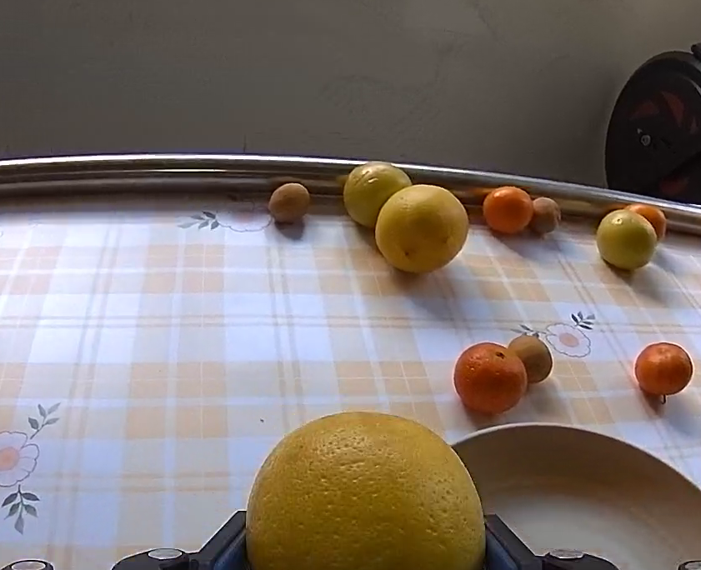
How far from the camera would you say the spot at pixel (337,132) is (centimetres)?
151.0 cm
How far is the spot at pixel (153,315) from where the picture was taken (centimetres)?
33.4 cm
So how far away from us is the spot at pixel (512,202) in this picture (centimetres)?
44.8 cm
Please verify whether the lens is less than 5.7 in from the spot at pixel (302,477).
yep
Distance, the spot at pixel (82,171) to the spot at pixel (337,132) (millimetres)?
1145 mm
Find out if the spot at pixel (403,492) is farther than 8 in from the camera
nope
